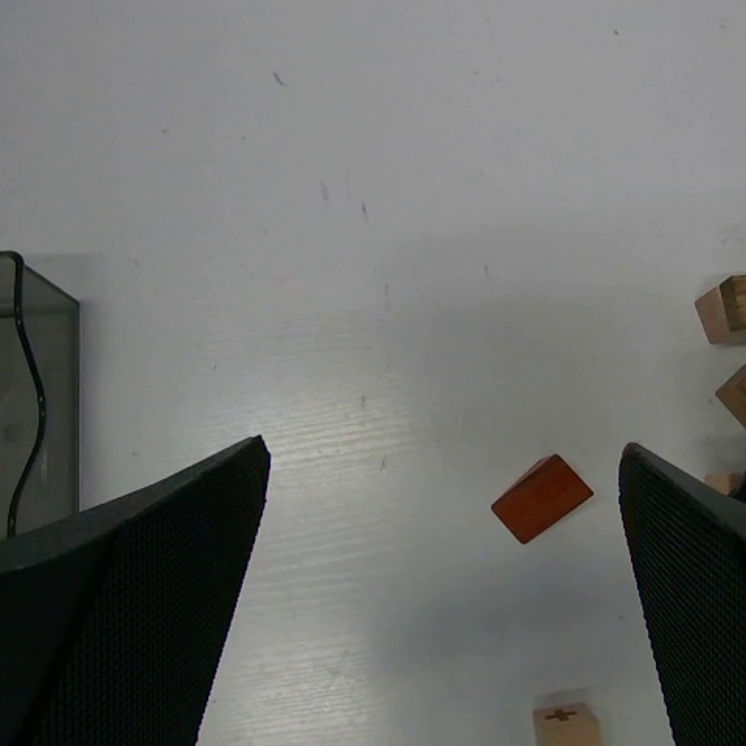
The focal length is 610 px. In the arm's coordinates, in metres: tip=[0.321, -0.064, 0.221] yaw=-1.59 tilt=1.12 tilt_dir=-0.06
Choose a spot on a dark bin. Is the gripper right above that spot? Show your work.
Dark bin: pixel (45, 373)
Where the gripper would land: (425, 492)
Gap right in the picture ≈ -0.213 m
Gap up in the picture ≈ 0.061 m
Picture right, in the arm's axes = (cos(yaw), sin(yaw)) = (cos(-1.59), sin(-1.59)) = (-0.019, -1.000)
Picture up, in the arm's axes = (-sin(yaw), cos(yaw)) = (1.000, -0.019)
Move = gap right × picture right + gap up × picture up = -0.213 × (-0.019, -1.000) + 0.061 × (1.000, -0.019) = (0.065, 0.212) m
New position = tip + move = (0.321, -0.064) + (0.065, 0.212) = (0.386, 0.148) m
Distance to move = √(0.065² + 0.212²) = 0.222 m
Lined up (within 0.02 m)? 0.222 ≥ 0.02, so no
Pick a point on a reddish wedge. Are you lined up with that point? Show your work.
Reddish wedge: pixel (543, 498)
Where the gripper would land: (425, 492)
Gap right in the picture ≈ 0.065 m
Gap up in the picture ≈ -0.003 m
Picture right, in the arm's axes = (cos(yaw), sin(yaw)) = (cos(-1.59), sin(-1.59)) = (-0.019, -1.000)
Picture up, in the arm's axes = (-sin(yaw), cos(yaw)) = (1.000, -0.019)
Move = gap right × picture right + gap up × picture up = 0.065 × (-0.019, -1.000) + (-0.003) × (1.000, -0.019) = (-0.004, -0.065) m
New position = tip + move = (0.321, -0.064) + (-0.004, -0.065) = (0.317, -0.129) m
Distance to move = √((-0.004)² + (-0.065)²) = 0.065 m
Lined up (within 0.02 m)? 0.065 ≥ 0.02, so no
